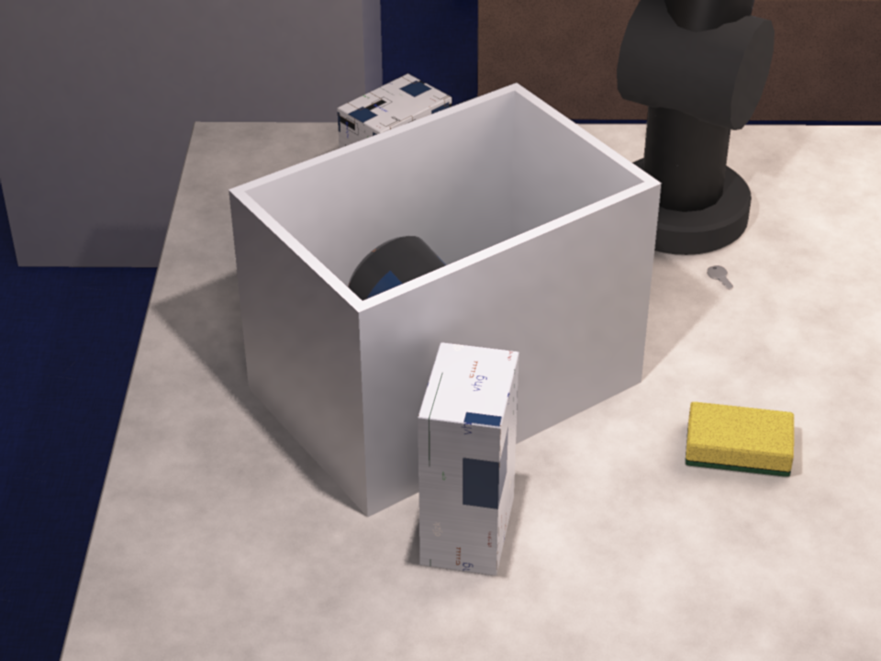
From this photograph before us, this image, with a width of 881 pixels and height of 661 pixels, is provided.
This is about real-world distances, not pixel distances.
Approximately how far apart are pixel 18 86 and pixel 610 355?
5.164ft

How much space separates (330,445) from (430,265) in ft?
0.578

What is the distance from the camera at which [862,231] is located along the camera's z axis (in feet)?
5.529

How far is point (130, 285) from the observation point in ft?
9.518

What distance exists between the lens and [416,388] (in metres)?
1.318

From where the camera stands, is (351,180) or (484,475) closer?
(484,475)

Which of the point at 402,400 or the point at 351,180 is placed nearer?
the point at 402,400

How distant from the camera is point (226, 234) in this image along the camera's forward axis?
168.5 centimetres

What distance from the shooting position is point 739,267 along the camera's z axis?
1638mm

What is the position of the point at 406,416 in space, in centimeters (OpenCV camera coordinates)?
(-2.8, 7.0, 132.9)

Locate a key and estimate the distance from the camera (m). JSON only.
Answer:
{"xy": [719, 275], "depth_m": 1.622}

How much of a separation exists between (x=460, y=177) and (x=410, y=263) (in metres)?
0.139

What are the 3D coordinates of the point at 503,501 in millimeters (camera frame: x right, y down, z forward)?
(50, 136, 1302)

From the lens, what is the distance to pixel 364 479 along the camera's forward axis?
1344mm

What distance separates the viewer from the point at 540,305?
135.5cm

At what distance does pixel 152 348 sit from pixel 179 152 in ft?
4.241

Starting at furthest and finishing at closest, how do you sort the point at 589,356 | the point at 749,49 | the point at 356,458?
the point at 749,49, the point at 589,356, the point at 356,458

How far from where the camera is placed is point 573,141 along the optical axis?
1433 mm
